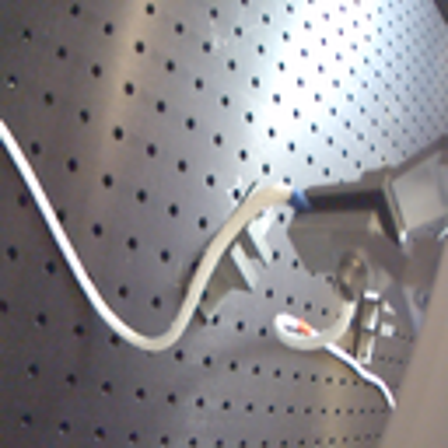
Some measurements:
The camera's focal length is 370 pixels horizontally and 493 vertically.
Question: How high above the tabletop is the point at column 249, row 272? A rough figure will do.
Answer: 3 centimetres

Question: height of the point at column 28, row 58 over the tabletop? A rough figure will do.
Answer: 0 centimetres

